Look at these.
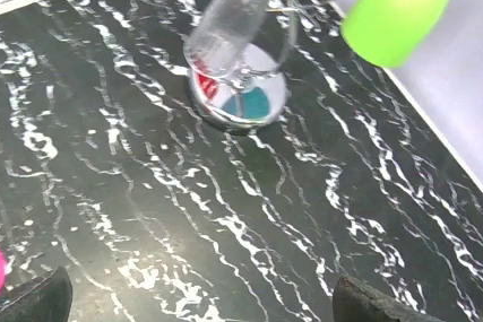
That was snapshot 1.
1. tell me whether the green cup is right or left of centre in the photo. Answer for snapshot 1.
right
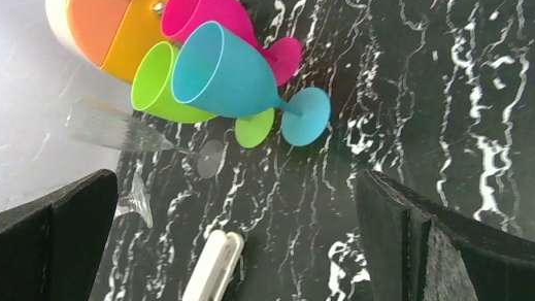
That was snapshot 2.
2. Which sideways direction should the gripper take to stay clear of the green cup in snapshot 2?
right
